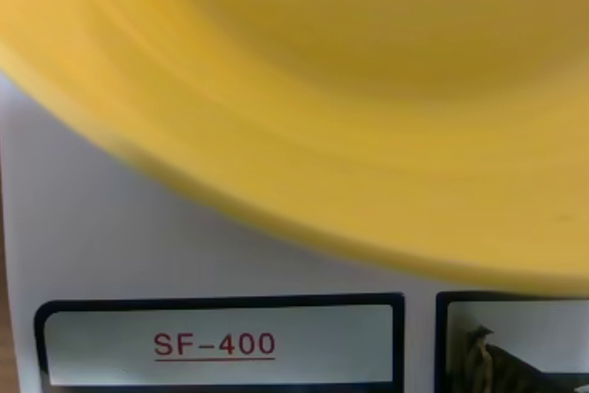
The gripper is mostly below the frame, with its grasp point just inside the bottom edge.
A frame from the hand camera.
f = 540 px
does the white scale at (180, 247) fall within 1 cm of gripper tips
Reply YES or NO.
NO.

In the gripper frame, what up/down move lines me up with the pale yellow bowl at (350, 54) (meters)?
Up by 0.055 m.

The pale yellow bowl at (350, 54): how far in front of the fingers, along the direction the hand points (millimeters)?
8 mm.

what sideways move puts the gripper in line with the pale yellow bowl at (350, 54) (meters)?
Right by 0.020 m.

